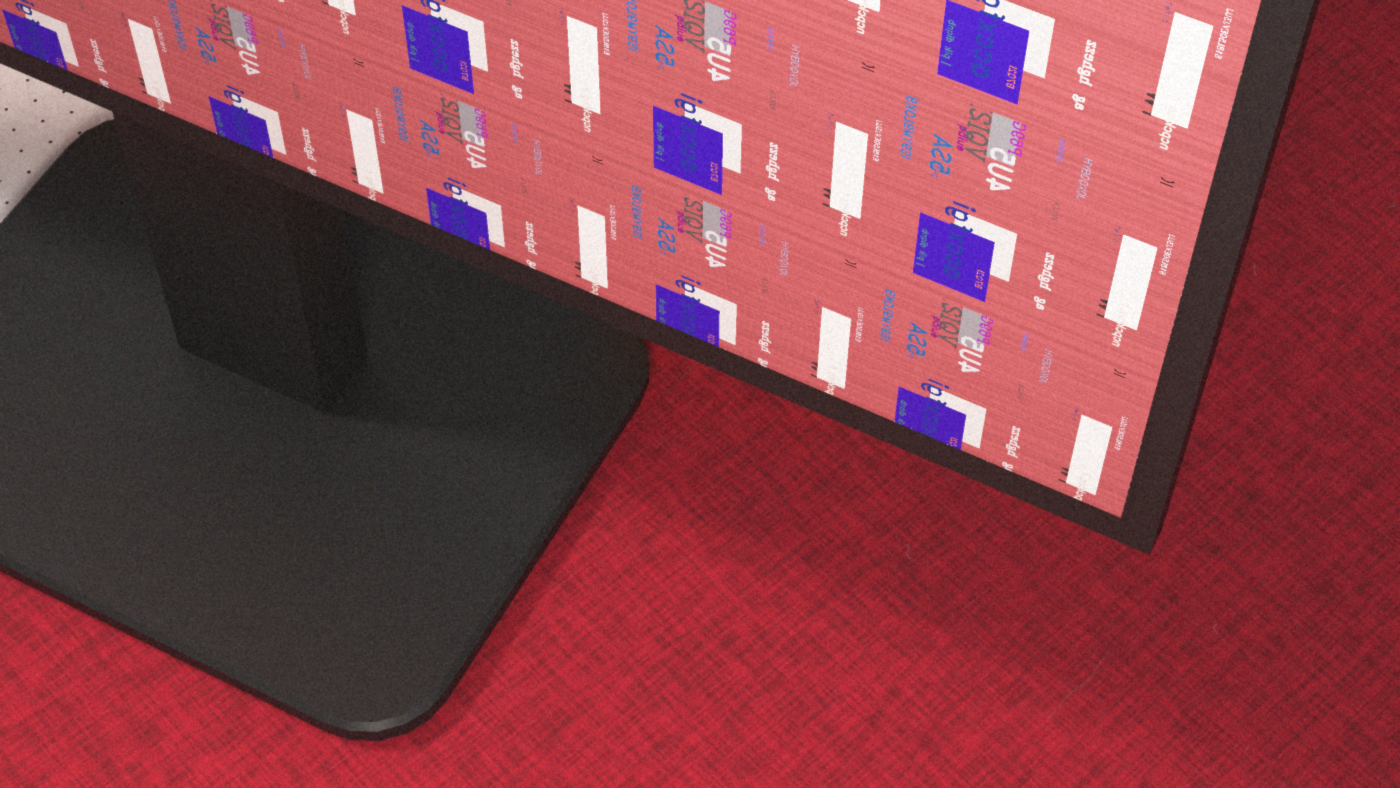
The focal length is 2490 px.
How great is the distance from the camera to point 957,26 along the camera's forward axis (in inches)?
19.40

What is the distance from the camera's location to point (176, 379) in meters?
0.786

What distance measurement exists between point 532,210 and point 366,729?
183 mm

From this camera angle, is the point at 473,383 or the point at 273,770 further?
the point at 473,383

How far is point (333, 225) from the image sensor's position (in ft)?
2.392

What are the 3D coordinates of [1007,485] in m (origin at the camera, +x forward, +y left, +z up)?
(0.607, -0.075, -0.022)

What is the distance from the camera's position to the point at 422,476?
76.5 cm

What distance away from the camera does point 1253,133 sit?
0.476 metres

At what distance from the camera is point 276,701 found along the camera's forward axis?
72.5 centimetres

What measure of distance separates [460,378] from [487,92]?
0.212 m

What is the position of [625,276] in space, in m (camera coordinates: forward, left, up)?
(0.618, 0.019, 0.029)

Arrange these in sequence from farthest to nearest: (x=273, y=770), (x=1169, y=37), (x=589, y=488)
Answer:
1. (x=589, y=488)
2. (x=273, y=770)
3. (x=1169, y=37)

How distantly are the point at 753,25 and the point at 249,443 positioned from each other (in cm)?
30.6

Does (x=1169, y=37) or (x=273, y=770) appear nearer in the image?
(x=1169, y=37)

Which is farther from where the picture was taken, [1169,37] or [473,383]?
[473,383]

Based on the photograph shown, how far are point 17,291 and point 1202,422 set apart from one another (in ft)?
1.256

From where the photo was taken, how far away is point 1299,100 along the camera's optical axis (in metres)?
0.869

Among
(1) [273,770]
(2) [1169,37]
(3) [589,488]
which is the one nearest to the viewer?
(2) [1169,37]

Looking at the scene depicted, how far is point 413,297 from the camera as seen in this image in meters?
0.804

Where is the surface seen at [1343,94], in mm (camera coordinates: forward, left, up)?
(870, -225, 105)

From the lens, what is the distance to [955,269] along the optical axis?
0.552m

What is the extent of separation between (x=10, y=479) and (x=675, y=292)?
26.0 centimetres

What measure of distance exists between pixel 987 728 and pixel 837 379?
6.53 inches
